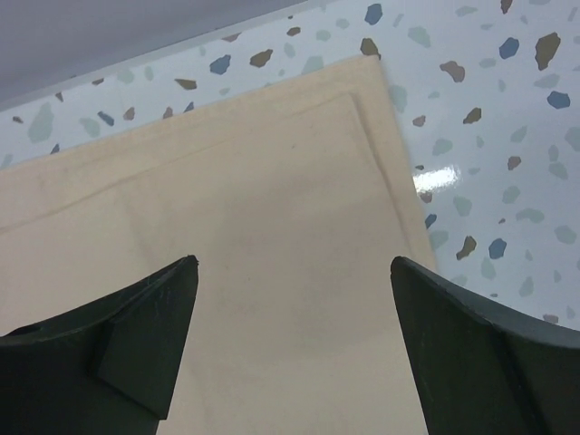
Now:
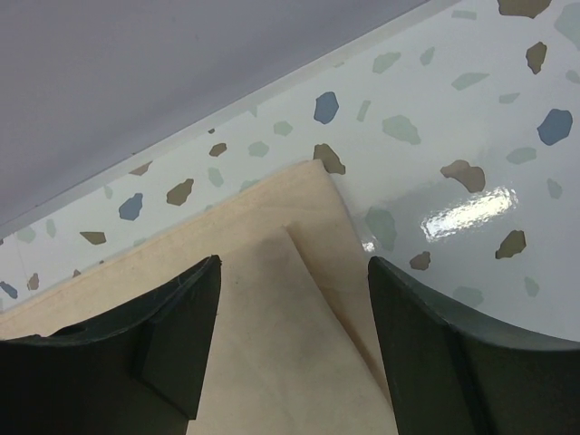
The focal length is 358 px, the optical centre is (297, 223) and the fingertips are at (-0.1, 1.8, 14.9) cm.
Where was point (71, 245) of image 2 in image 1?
[165, 88]
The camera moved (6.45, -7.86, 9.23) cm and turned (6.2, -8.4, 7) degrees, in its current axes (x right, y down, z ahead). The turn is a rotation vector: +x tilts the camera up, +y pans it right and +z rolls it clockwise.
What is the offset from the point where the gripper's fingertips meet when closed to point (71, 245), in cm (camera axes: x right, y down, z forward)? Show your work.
Same point in image 1: (165, 88)
Lens distortion: small
Corrected for the turn = (165, 88) rotated by (-6.2, 8.4, -7) degrees = (213, 148)
Shift in x = 213 - 71 = 142 px
Pixels from centre = 213 - 297 = -84 px
Depth = (focal length × move right - pixels from centre × move ahead) / shift = (358 × 6.45 - (-84) × 9.23) / 142 = (2309.1 - (-775.32)) / 142 = 3084.42 / 142 = 21.7 cm
Right of the camera ≈ -13.9 cm
Down from the camera ≈ 1.3 cm
From the fingertips = (right, down, depth) - fingertips = (-13.9, 1.3, 21.7) - (-0.1, 1.8, 14.9) = (-13.8, -0.5, 6.8) cm
Between the fingers? no
